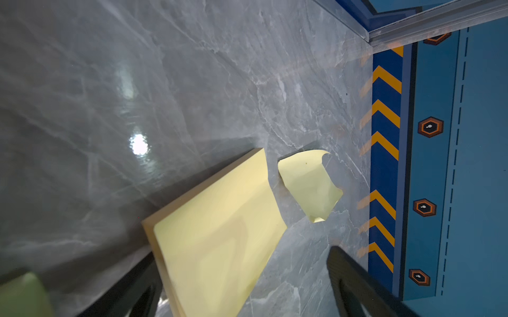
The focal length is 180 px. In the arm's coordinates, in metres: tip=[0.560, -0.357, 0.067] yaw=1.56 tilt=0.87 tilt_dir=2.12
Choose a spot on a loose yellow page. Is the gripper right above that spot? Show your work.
Loose yellow page: pixel (310, 184)
Spot straight below the gripper: (222, 239)
Offset right in the image: about 0.137 m
Offset up in the image: about 0.011 m
Image right, in the arm's axes = (cos(yaw), sin(yaw)) = (cos(1.56), sin(1.56)) = (0.011, 1.000)
Image up, in the arm's axes = (-sin(yaw), cos(yaw)) = (-1.000, 0.011)
Move = offset right * image right + offset up * image up = 0.137 * (0.011, 1.000) + 0.011 * (-1.000, 0.011) = (-0.009, 0.137) m
Goal = tip + move = (0.560, -0.357) + (-0.009, 0.137) = (0.551, -0.220) m
Length of the move = sqrt((-0.009)^2 + 0.137^2) = 0.137 m
Lined up (within 0.02 m)? 0.137 >= 0.02, so no
